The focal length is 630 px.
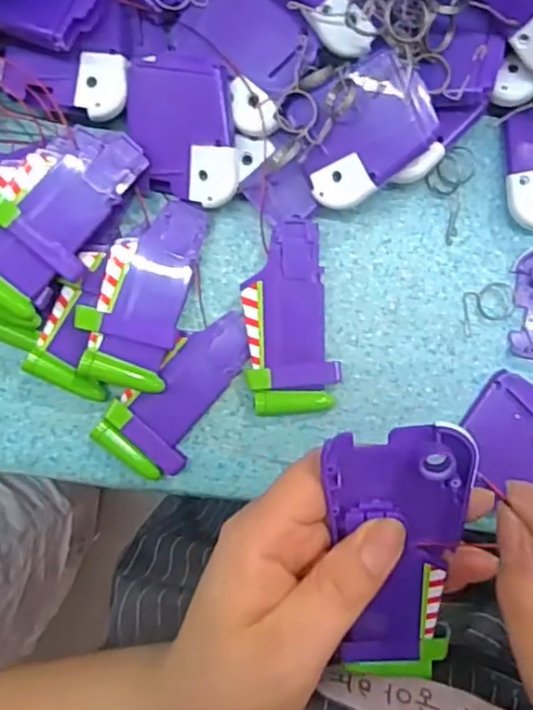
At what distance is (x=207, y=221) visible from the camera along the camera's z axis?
0.309m

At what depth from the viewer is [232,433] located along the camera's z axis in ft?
1.033

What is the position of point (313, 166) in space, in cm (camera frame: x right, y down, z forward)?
(2.2, -8.5, 27.9)

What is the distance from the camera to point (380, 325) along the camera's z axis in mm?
305

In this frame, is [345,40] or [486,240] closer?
[345,40]

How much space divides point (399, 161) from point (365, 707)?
255 millimetres

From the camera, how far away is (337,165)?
10.82 inches

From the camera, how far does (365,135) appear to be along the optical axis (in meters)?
0.268

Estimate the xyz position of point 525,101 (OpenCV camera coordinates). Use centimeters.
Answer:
(11.9, -11.6, 27.1)

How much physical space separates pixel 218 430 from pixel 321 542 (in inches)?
3.96

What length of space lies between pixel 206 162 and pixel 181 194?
0.019 metres

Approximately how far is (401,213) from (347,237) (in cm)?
2.9

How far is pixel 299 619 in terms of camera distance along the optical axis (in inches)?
8.38

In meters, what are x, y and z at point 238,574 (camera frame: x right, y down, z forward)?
(-0.008, 0.074, 0.217)

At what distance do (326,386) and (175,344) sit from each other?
7.6 centimetres

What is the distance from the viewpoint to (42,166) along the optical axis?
280mm

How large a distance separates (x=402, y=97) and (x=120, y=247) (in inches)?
5.61

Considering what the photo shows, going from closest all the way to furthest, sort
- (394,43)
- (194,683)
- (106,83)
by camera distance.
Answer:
1. (194,683)
2. (394,43)
3. (106,83)

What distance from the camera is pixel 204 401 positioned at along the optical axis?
12.30 inches

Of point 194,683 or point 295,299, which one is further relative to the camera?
point 295,299

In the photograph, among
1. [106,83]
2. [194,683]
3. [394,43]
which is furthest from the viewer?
[106,83]

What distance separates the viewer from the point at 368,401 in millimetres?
307

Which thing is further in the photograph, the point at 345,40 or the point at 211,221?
the point at 211,221
